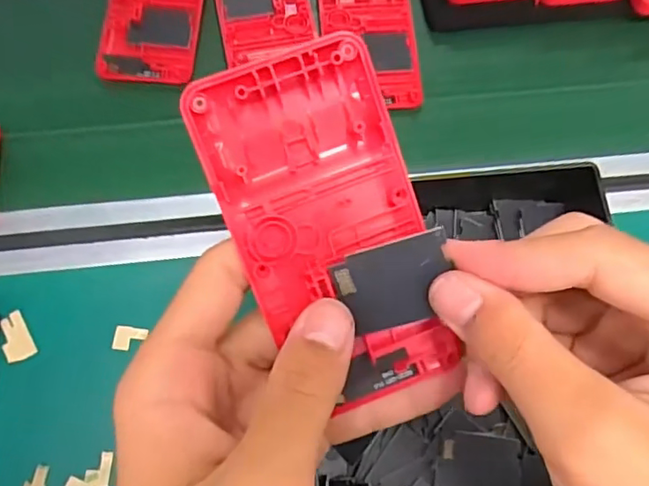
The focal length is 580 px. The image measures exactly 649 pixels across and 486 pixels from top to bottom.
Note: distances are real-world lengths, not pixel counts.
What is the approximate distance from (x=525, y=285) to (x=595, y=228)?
26 mm

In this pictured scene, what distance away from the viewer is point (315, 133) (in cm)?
19.2

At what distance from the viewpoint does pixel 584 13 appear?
15.65 inches

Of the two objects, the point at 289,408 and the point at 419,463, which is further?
the point at 419,463

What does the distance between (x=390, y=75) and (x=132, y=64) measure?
6.51 inches

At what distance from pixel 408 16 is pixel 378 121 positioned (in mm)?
234

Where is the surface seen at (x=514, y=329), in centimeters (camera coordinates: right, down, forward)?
(5.6, 2.6, 17.1)

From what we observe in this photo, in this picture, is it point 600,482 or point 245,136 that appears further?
point 245,136

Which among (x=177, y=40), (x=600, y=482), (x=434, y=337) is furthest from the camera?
(x=177, y=40)

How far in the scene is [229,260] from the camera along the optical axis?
7.73 inches

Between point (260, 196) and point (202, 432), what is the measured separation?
7.4 centimetres

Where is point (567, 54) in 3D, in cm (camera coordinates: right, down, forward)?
(16.9, -13.2, 40.1)

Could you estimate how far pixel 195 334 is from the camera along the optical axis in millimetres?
182

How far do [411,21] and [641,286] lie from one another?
0.920 ft

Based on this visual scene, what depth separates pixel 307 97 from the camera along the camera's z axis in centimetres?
19.1

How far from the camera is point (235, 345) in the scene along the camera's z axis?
20.0 cm

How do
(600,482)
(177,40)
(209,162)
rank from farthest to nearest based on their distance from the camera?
(177,40)
(209,162)
(600,482)

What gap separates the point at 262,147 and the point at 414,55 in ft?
0.75

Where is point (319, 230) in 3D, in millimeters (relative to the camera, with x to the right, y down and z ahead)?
(-2, -4, 192)

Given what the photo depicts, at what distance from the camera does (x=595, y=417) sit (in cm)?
15.8

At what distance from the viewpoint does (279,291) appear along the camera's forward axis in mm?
193

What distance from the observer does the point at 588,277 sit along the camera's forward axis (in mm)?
167

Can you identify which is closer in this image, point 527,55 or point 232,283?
point 232,283
